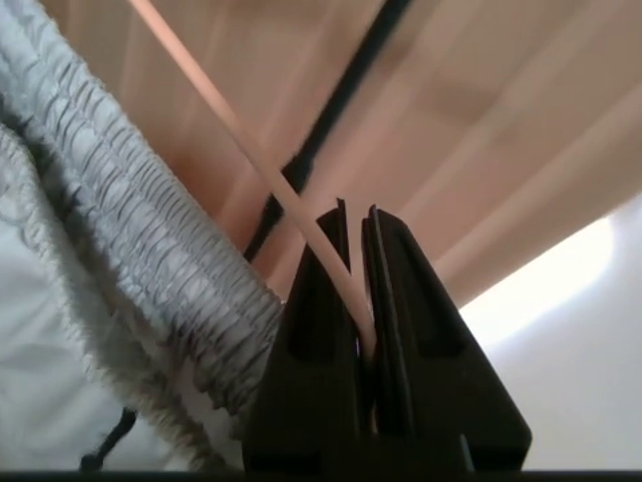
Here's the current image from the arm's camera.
pixel (593, 170) vs pixel (496, 229) nearer camera	pixel (593, 170)
pixel (558, 264) vs pixel (595, 158) nearer	pixel (595, 158)
pixel (428, 87) range from camera (cm)	77
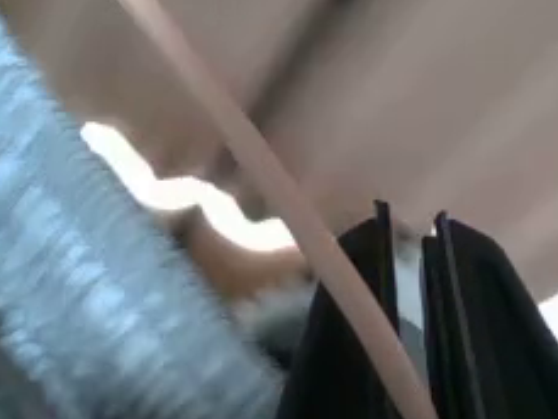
pixel (454, 13) vs pixel (310, 79) nearer camera	pixel (454, 13)
pixel (152, 149) range from camera (cm)	130
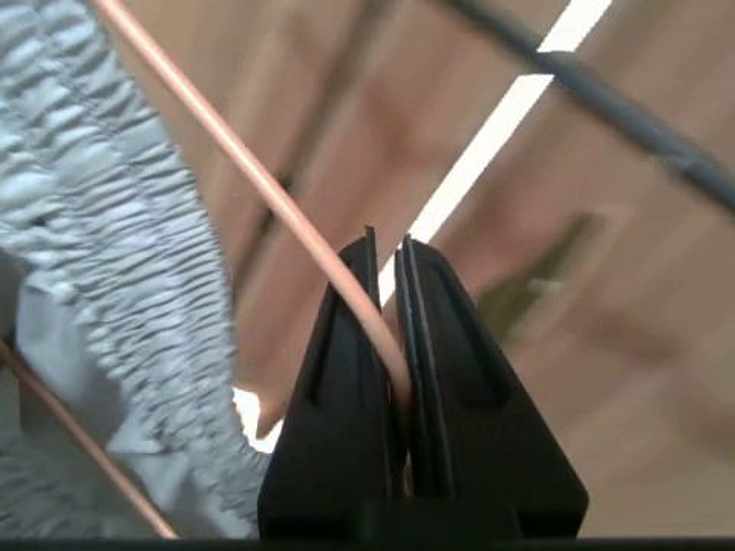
pixel (279, 94) vs pixel (512, 195) nearer camera	pixel (512, 195)
pixel (248, 316) range from camera (cm)	102
